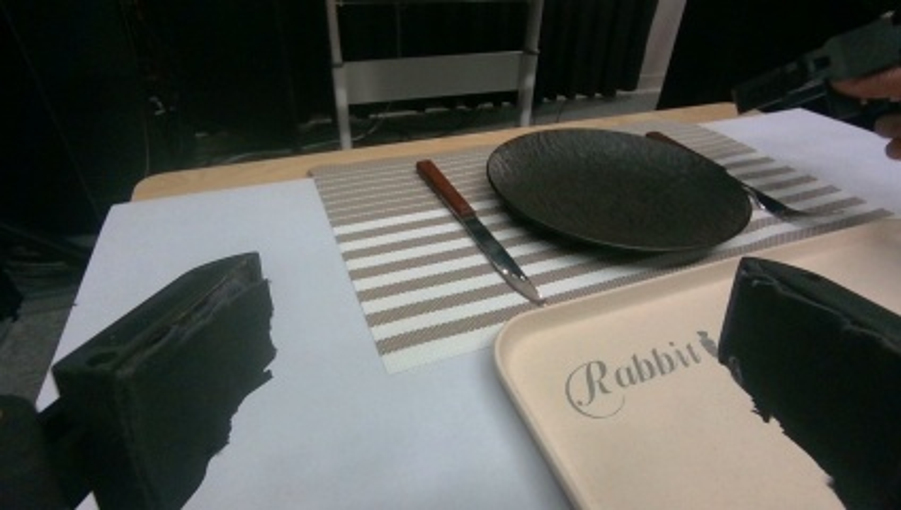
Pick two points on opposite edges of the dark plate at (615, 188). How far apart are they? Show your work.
Real span ~ 20.3 cm
Edge pixels: (486, 171), (749, 208)
Apparent span = sqrt((749 - 486)**2 + (208 - 171)**2) = 266 px
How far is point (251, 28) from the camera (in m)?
1.470
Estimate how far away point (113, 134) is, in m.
1.175
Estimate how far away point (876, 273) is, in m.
0.320
